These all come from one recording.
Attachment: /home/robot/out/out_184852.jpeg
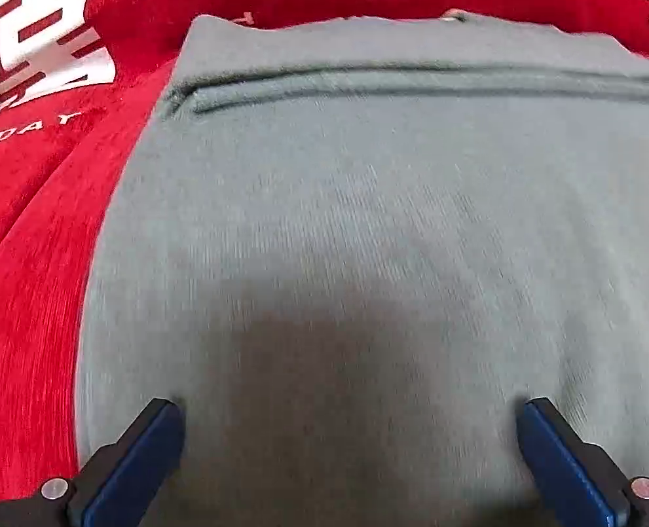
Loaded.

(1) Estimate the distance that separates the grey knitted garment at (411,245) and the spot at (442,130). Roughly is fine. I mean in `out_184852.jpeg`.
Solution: ~0.08m
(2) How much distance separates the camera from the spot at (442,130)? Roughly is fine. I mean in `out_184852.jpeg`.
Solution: ~0.18m
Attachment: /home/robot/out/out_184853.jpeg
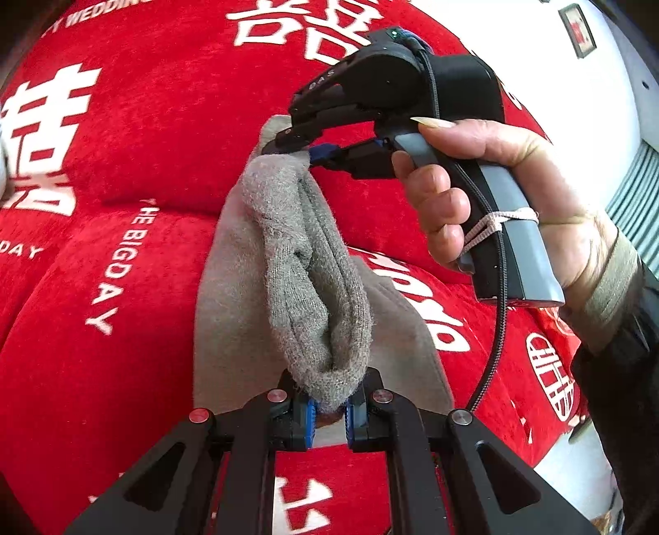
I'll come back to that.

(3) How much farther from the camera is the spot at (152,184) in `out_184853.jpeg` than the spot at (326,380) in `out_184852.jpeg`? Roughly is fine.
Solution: 0.17m
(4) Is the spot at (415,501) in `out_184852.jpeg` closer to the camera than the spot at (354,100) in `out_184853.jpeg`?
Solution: yes
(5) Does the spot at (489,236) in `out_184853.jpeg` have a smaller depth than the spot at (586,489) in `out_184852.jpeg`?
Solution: no
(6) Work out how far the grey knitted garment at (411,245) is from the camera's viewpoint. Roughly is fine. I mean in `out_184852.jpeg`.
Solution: ~0.14m
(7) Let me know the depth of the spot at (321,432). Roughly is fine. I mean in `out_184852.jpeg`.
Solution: ~0.10m
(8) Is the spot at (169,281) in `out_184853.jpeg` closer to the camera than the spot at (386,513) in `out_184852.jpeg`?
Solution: no
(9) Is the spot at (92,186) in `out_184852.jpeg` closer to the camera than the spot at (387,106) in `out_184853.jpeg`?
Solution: no
